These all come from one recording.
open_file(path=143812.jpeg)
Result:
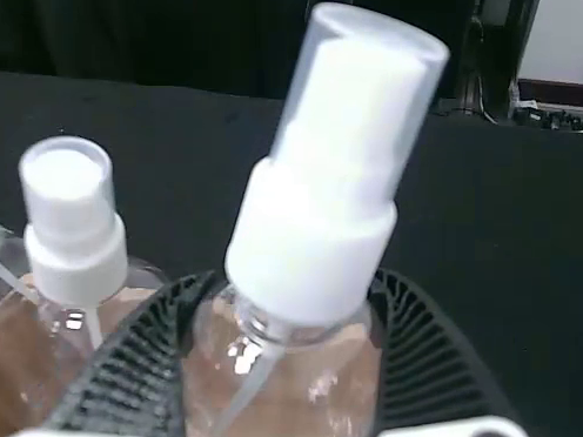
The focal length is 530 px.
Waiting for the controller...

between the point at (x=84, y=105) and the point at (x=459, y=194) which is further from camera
the point at (x=84, y=105)
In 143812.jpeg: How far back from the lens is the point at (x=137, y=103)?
15.2 in
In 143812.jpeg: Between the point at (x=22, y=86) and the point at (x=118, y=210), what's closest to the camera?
the point at (x=118, y=210)
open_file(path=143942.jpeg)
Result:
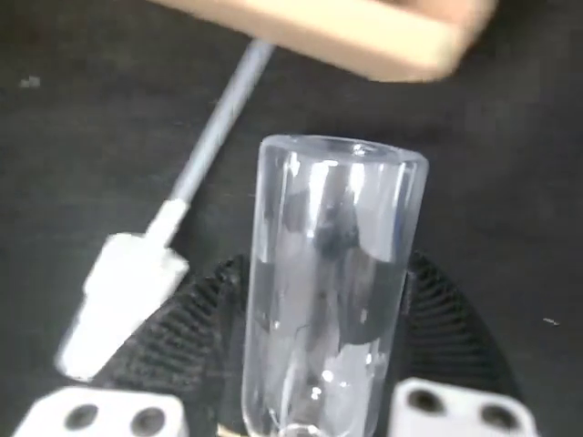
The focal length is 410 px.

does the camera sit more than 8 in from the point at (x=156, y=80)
no
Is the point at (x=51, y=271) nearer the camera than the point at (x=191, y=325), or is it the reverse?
the point at (x=191, y=325)
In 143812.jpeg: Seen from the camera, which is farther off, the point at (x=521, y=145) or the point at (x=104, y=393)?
the point at (x=521, y=145)
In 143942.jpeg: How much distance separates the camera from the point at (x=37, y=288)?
5.6 in
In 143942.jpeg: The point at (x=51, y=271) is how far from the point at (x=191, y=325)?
2.7 in
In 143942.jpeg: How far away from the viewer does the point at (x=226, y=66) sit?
4.8 in
